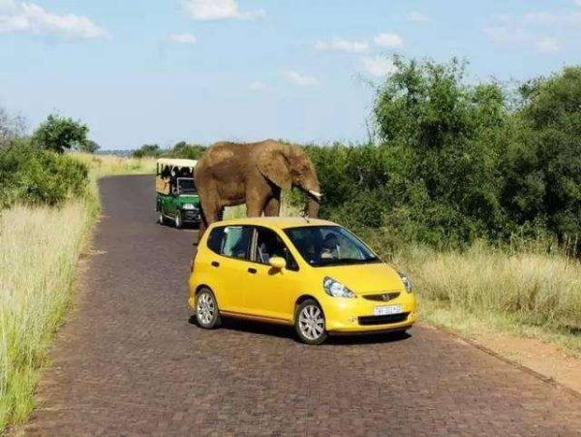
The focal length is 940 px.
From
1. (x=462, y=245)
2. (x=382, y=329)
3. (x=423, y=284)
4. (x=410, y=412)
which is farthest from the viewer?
(x=462, y=245)

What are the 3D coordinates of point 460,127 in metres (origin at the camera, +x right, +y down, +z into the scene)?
(4.43, -2.37, 24.39)

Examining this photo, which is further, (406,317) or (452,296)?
(452,296)

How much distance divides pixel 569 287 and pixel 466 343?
3686 millimetres

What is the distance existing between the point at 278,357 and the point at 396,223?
12531mm

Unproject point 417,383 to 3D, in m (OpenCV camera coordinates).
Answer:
(1.42, 1.83, 10.43)

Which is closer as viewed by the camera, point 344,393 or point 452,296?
point 344,393

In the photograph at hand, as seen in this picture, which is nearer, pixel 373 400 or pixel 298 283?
pixel 373 400

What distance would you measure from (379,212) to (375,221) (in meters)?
0.29

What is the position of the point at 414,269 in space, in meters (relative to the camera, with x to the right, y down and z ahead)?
(2.64, 1.09, 19.86)

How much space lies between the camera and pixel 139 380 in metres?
10.5

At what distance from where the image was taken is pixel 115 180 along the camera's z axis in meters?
70.1

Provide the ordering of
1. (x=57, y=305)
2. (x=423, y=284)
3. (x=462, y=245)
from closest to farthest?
(x=57, y=305)
(x=423, y=284)
(x=462, y=245)

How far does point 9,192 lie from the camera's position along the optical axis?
32812 millimetres

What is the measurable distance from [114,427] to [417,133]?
1717 centimetres

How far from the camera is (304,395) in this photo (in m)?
9.77

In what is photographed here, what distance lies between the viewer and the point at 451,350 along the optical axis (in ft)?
41.1

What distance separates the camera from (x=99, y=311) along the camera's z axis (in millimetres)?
15867

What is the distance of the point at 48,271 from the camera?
1622 cm

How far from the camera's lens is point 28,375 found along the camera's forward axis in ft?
33.3

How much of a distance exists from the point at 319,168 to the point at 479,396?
2198cm

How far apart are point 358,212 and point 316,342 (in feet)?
44.5

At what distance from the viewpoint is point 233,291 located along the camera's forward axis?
13.8 m
